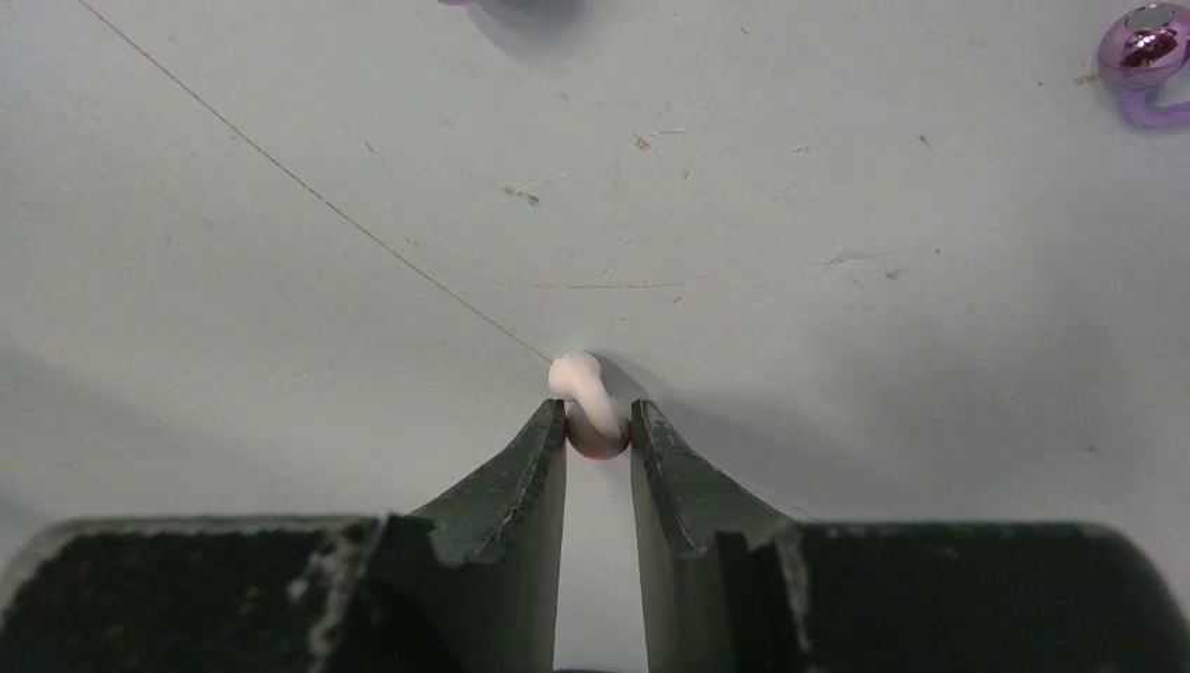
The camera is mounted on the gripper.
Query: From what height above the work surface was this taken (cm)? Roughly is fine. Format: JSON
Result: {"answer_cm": 12}
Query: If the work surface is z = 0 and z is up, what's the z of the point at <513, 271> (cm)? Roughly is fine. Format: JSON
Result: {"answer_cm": 0}
